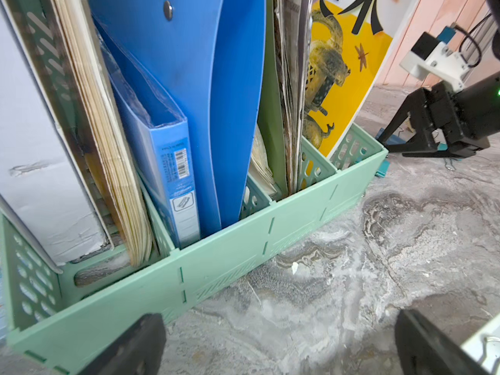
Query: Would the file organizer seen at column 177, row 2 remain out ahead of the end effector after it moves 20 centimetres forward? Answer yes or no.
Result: no
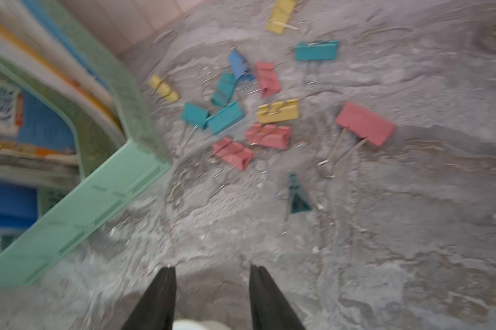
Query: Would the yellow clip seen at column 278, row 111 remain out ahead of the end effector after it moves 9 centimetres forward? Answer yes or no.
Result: yes
